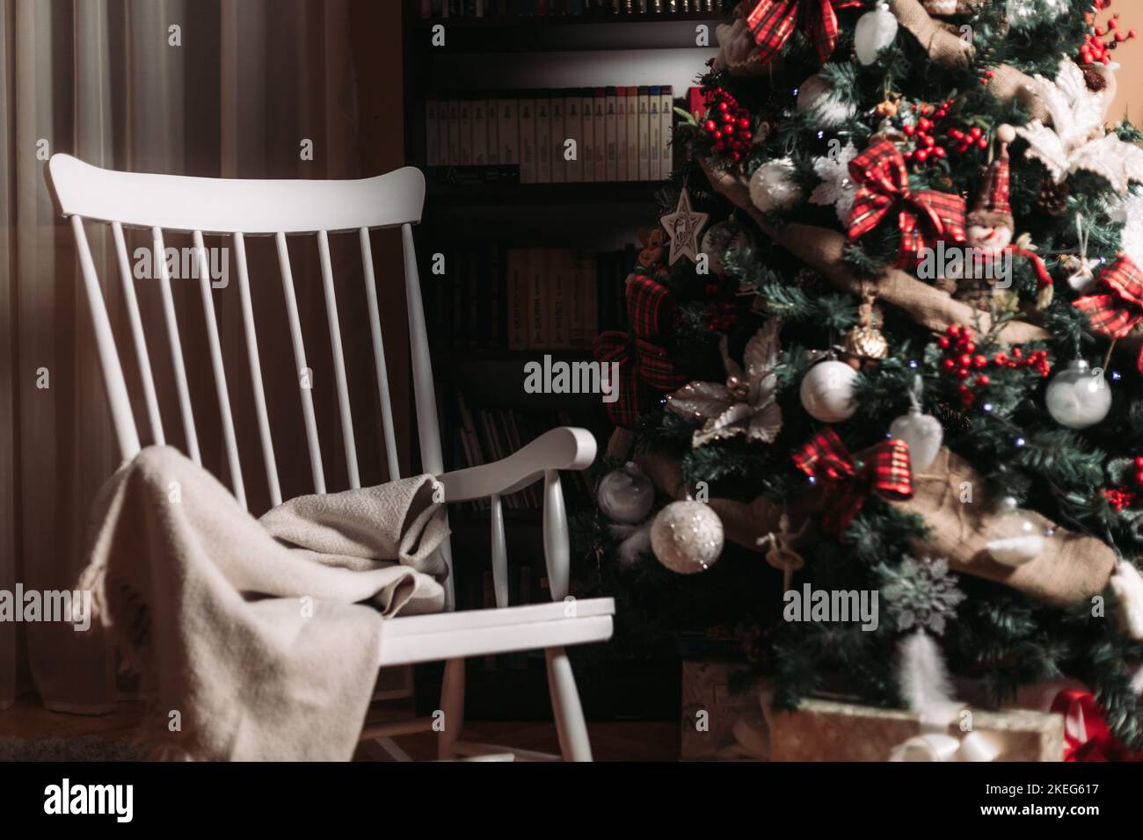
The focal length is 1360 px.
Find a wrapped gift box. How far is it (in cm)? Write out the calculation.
Location: (898, 729)
Endpoints: (769, 732), (1062, 734)
Size in the image = √((1062 − 769)² + (734 − 732)²) = 293 px
True size ≈ 38.4 cm
Distance from the camera = focal length × true size / size in the image = 1360 × 38.4 / 293 = 178.2 cm
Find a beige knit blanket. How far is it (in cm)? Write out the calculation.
Location: (258, 604)
Endpoints: (79, 584), (439, 608)
Size in the image = √((439 − 79)² + (608 − 584)²) = 361 px
True size ≈ 42.3 cm
Distance from the camera = focal length × true size / size in the image = 1360 × 42.3 / 361 = 159.4 cm
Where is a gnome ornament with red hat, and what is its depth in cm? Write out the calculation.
Location: (997, 239)
Endpoints: (990, 307), (1001, 127)
Size in the image = √((1001 − 990)² + (307 − 127)²) = 180 px
True size ≈ 24.8 cm
Distance from the camera = focal length × true size / size in the image = 1360 × 24.8 / 180 = 187.4 cm
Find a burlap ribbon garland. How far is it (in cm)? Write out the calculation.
Location: (945, 523)
Endpoints: (640, 467), (1113, 563)
Size in the image = √((1113 − 640)² + (563 − 467)²) = 483 px
True size ≈ 63.7 cm
Distance from the camera = focal length × true size / size in the image = 1360 × 63.7 / 483 = 179.4 cm
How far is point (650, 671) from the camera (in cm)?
249.0
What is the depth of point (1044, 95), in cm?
189.6
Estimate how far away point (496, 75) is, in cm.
268.7
